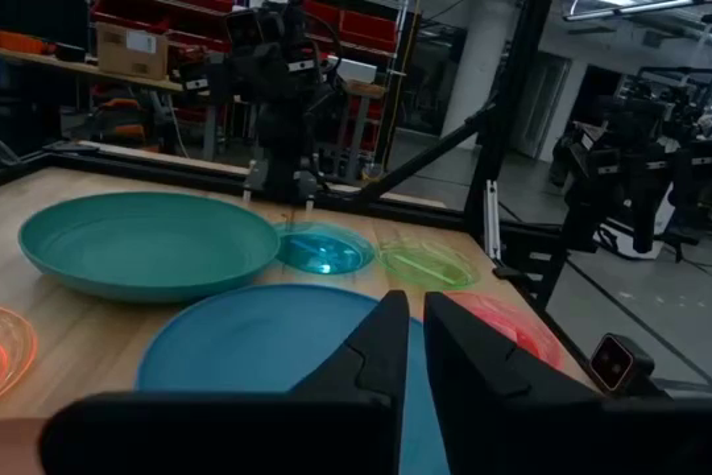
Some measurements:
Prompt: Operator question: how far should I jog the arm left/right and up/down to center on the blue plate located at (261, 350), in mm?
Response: left by 117 mm, down by 161 mm

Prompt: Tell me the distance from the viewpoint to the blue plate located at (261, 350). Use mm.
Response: 374 mm

